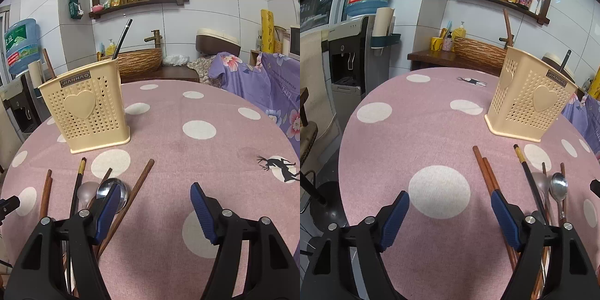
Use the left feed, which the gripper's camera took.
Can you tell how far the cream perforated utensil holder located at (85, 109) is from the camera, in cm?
20.9 centimeters.

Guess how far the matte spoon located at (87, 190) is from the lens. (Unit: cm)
19.4 centimeters.

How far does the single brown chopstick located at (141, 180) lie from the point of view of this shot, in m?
0.199 meters.

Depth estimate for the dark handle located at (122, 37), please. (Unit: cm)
19.7 centimeters.

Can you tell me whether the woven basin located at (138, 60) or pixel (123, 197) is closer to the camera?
Pixel (123, 197).

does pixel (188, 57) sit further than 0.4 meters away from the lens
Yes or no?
Yes.

